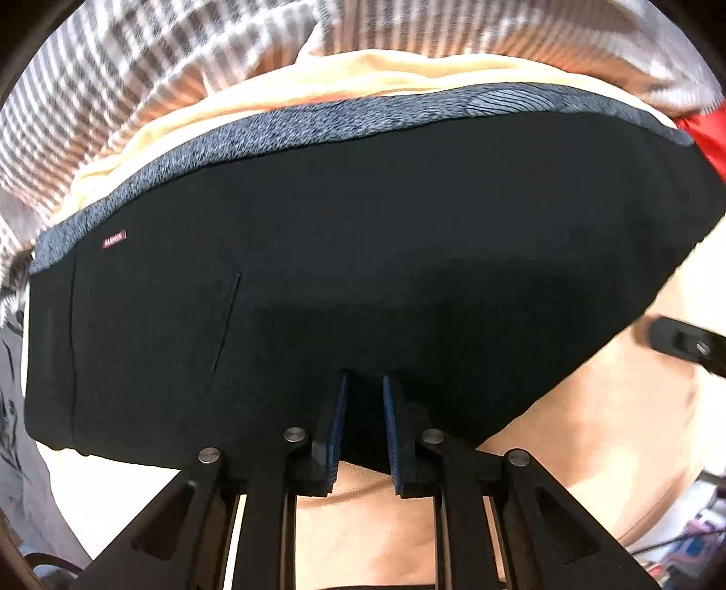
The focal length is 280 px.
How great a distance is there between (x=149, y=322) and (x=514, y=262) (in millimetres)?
237

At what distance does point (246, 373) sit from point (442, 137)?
0.197 metres

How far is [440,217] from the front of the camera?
0.506ft

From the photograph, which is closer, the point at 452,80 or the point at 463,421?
the point at 463,421

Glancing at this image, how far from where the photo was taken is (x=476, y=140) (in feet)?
0.536

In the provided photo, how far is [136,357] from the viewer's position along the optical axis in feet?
0.476

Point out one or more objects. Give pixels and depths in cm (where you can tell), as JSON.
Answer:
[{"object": "grey garment", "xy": [14, 409]}, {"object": "black pants", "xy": [363, 254], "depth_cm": 15.0}, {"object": "small red label", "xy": [114, 239]}, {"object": "grey-blue patterned waistband", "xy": [282, 132], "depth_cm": 16.7}]

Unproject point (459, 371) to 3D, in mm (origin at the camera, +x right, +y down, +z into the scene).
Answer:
(50, 33, 133)

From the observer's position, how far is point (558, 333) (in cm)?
13.5

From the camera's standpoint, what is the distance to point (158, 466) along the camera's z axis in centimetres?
12.4

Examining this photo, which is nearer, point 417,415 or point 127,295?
point 417,415

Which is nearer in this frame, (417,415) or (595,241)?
(417,415)

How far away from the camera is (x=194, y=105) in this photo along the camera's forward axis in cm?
17.0

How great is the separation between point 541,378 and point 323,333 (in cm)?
12.4

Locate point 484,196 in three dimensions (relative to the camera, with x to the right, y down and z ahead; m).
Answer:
(0.078, -0.069, 0.154)

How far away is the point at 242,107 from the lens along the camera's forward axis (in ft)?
0.574

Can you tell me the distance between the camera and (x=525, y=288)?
0.141 metres

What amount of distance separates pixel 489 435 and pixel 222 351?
154 mm
